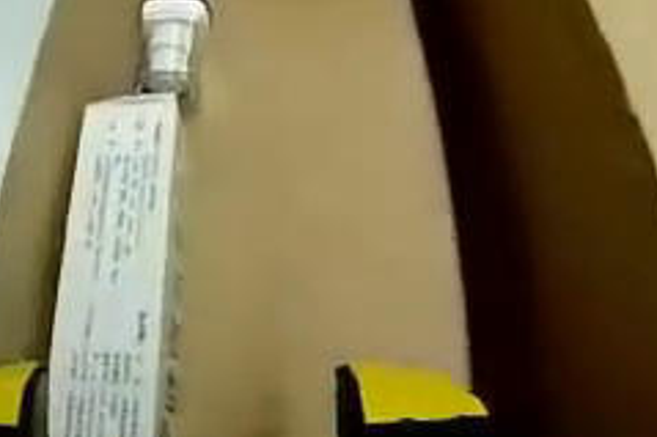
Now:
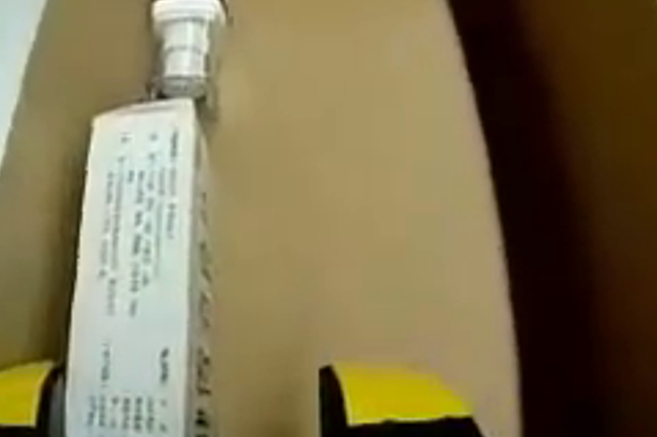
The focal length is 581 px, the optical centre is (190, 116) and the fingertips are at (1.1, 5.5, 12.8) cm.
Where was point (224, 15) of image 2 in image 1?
[207, 17]
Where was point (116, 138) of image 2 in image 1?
[106, 125]
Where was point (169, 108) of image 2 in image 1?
[154, 101]
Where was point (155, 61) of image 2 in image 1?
[142, 57]
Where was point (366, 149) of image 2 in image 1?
[333, 146]
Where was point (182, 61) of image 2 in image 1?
[168, 58]
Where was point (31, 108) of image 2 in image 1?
[38, 89]
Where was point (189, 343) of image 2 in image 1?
[164, 310]
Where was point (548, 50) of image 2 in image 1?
[502, 64]
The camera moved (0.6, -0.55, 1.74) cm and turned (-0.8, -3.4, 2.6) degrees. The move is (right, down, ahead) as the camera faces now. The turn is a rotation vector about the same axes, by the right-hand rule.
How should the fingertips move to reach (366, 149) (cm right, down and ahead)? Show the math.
Match in image 1: (333, 146)
Lens distortion: too large to triangulate
Depth by eye ≈ 19.6 cm
Right of the camera ≈ 6.2 cm
Down from the camera ≈ 1.2 cm
Offset = (right, down, depth) - fingertips = (6.2, 1.2, 19.6) - (1.1, 5.5, 12.8) = (5.1, -4.3, 6.8) cm
If I closed now, would that point be between the fingertips? no
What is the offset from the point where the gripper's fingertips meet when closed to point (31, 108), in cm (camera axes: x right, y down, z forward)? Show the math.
Match in image 1: (38, 89)
Lens distortion: small
Corrected for the turn = (38, 89) rotated by (0.8, 3.4, -2.6) degrees = (73, 87)
Shift in x = 73 - 31 = 42 px
Pixels from centre = 73 - 190 = -117 px
Depth = (focal length * move right - pixels from centre * move ahead) / shift = (581 * 0.6 - (-117) * 1.74) / 42 = (348.6 - (-203.58)) / 42 = 552.18 / 42 = 13.1 cm
Right of the camera = (x - centre x) * depth / focal length = (31 - 190) * 13.1 / 581 = -3.6 cm
Down from the camera = (y - centre y) * depth / focal length = (108 - 116) * 13.1 / 581 = -0.2 cm
Offset = (right, down, depth) - fingertips = (-3.6, -0.2, 13.1) - (1.1, 5.5, 12.8) = (-4.7, -5.7, 0.3) cm
If I closed now, would that point be between the fingertips? no
